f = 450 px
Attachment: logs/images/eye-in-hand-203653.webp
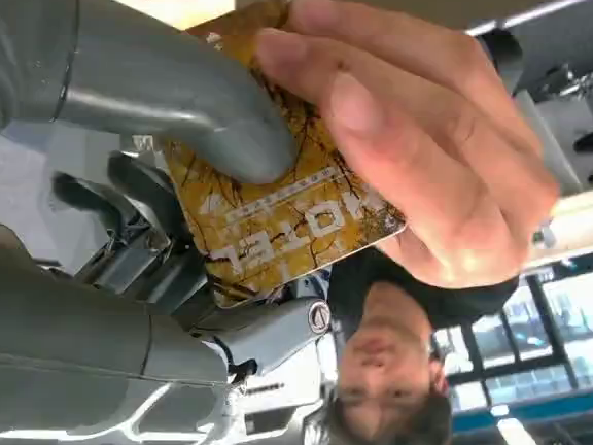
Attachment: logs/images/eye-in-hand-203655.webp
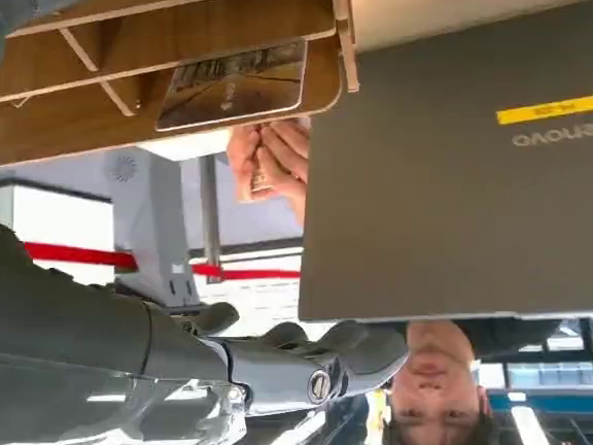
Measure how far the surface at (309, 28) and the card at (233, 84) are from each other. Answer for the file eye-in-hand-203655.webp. 3.4 cm
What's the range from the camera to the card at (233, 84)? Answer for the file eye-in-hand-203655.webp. 16.5 cm
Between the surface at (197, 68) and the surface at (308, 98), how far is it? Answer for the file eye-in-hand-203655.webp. 4.7 cm
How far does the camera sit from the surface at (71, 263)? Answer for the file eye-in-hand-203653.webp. 137.4 cm
